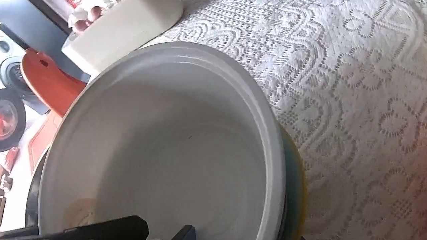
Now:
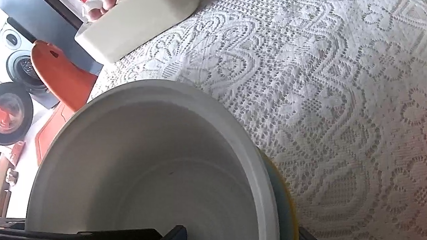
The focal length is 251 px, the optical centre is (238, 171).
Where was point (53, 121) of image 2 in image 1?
[45, 128]
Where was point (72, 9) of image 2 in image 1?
[63, 16]
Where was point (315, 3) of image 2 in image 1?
[296, 10]
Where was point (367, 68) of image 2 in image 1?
[346, 78]
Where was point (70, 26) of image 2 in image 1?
[62, 32]
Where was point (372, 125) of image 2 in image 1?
[348, 137]
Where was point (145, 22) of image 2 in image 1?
[130, 33]
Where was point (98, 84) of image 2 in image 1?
hidden
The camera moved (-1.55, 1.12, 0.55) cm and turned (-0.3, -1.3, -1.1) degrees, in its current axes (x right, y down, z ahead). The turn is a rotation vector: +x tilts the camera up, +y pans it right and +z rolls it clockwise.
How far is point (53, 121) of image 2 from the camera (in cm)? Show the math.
Match in image 1: (45, 128)
Lens distortion: too large to triangulate
Depth by eye ≈ 76.2 cm
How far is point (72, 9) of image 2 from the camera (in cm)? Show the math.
Match in image 1: (63, 16)
Lens distortion: too large to triangulate
Depth by eye ≈ 99.2 cm
